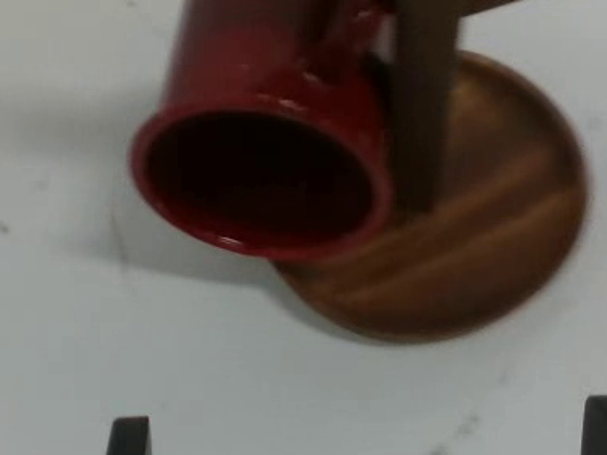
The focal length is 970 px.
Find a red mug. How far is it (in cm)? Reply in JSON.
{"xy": [259, 157], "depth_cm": 42.7}
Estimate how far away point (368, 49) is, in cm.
33.3
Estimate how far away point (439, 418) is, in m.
0.409
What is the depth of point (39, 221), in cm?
46.8
